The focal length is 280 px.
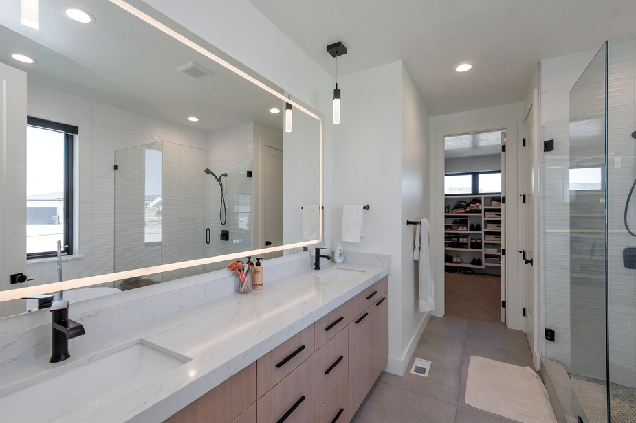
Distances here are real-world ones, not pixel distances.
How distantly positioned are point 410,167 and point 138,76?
2.16m

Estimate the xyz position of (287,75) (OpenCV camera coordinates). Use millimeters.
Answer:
(-218, -967, 2020)

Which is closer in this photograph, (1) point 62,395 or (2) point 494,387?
(1) point 62,395

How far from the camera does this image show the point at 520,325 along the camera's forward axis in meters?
3.22

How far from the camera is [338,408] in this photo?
5.00ft

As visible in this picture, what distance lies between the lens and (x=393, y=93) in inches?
92.6

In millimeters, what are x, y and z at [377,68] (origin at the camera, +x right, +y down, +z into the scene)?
(500, -1221, 2437)

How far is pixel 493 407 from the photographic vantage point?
6.41ft

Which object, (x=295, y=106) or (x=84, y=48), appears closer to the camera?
(x=84, y=48)

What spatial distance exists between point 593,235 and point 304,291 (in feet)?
5.02

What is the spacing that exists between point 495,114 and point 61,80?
12.7 feet

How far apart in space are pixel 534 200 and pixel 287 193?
2.16 m

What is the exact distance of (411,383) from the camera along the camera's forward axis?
221 cm

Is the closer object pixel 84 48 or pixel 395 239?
pixel 84 48

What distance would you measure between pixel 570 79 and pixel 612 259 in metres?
1.68

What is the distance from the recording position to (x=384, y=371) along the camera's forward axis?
237cm

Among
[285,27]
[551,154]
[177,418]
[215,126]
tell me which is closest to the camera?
[177,418]

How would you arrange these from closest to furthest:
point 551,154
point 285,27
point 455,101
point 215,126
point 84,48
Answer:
point 84,48, point 215,126, point 285,27, point 551,154, point 455,101

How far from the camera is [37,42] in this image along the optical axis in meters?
0.87

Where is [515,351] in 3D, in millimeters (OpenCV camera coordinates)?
(1855, 1326, 2703)

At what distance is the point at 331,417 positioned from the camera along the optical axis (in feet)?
4.76

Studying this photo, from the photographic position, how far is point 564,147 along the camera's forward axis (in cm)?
225

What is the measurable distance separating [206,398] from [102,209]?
2.43 feet
